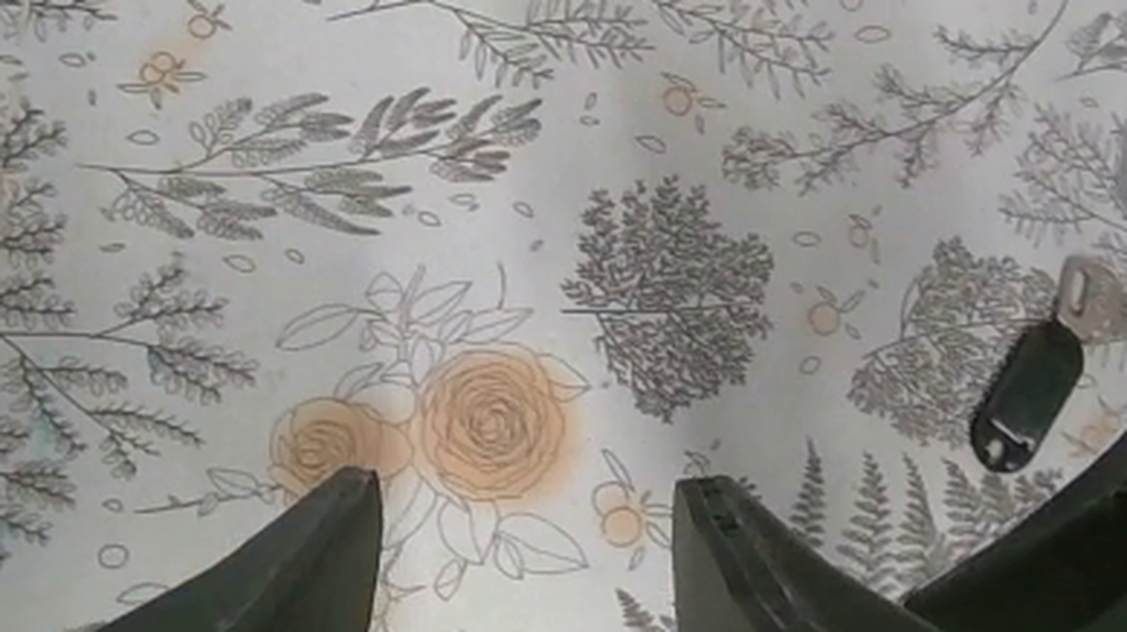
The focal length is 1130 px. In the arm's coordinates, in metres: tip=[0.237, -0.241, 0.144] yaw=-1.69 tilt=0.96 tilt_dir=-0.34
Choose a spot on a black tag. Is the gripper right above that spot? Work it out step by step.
Black tag: pixel (1035, 384)
Spot straight below the gripper: (367, 463)
Gap right in the picture ≈ 0.193 m
Gap up in the picture ≈ 0.020 m
Picture right, in the arm's axes = (cos(yaw), sin(yaw)) = (cos(-1.69), sin(-1.69)) = (-0.119, -0.993)
Picture up, in the arm's axes = (-sin(yaw), cos(yaw)) = (0.993, -0.119)
Move = gap right × picture right + gap up × picture up = 0.193 × (-0.119, -0.993) + 0.020 × (0.993, -0.119) = (-0.003, -0.194) m
Goal = tip + move = (0.237, -0.241) + (-0.003, -0.194) = (0.234, -0.435) m
Distance to move = √((-0.003)² + (-0.194)²) = 0.194 m
Lined up (within 0.02 m)? 0.194 ≥ 0.02, so no
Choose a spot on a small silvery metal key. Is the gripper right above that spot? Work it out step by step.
Small silvery metal key: pixel (1099, 311)
Spot straight below the gripper: (367, 463)
Gap right in the picture ≈ 0.219 m
Gap up in the picture ≈ 0.042 m
Picture right, in the arm's axes = (cos(yaw), sin(yaw)) = (cos(-1.69), sin(-1.69)) = (-0.119, -0.993)
Picture up, in the arm's axes = (-sin(yaw), cos(yaw)) = (0.993, -0.119)
Move = gap right × picture right + gap up × picture up = 0.219 × (-0.119, -0.993) + 0.042 × (0.993, -0.119) = (0.016, -0.222) m
Goal = tip + move = (0.237, -0.241) + (0.016, -0.222) = (0.253, -0.463) m
Distance to move = √(0.016² + (-0.222)²) = 0.223 m
Lined up (within 0.02 m)? 0.223 ≥ 0.02, so no
